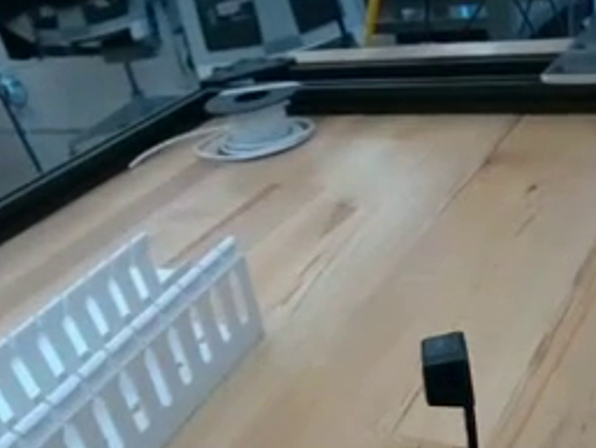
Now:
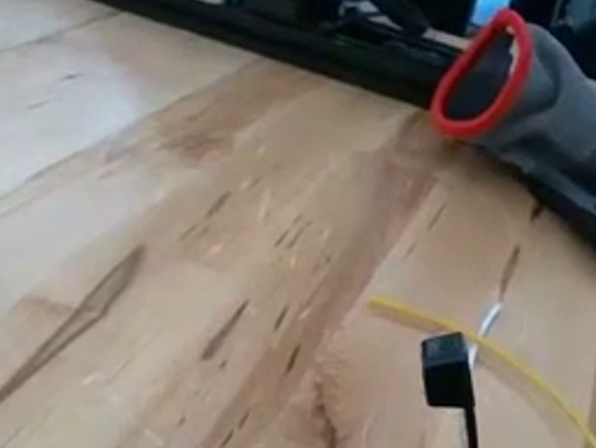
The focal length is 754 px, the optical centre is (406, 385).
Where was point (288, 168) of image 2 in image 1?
out of view
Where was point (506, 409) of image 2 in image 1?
out of view
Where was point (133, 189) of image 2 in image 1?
out of view
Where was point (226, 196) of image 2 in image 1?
out of view
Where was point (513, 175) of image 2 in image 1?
out of view
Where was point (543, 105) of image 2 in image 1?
out of view
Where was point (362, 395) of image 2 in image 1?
out of view
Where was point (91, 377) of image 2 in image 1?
out of view
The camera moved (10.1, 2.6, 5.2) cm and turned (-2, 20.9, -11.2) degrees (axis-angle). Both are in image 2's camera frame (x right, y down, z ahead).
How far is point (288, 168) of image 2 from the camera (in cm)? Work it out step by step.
In image 1: out of view, so can't triangulate
Estimated depth: about 33.7 cm
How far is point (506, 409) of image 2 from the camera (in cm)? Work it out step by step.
In image 1: out of view, so can't triangulate
Estimated depth: about 24.0 cm
